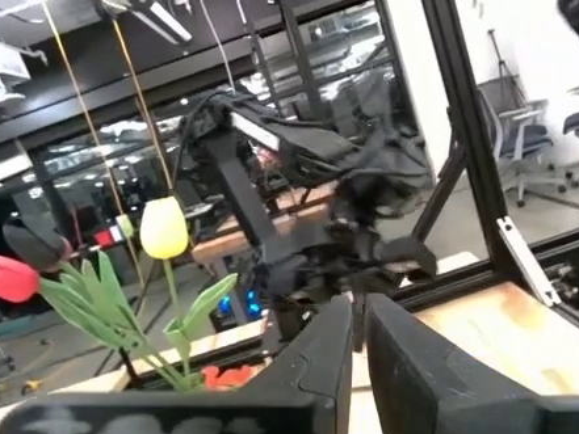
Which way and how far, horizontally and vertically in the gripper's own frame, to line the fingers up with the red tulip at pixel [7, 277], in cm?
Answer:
27.3 cm to the left, 9.3 cm down
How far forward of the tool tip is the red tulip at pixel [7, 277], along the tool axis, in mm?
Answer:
Approximately 220 mm
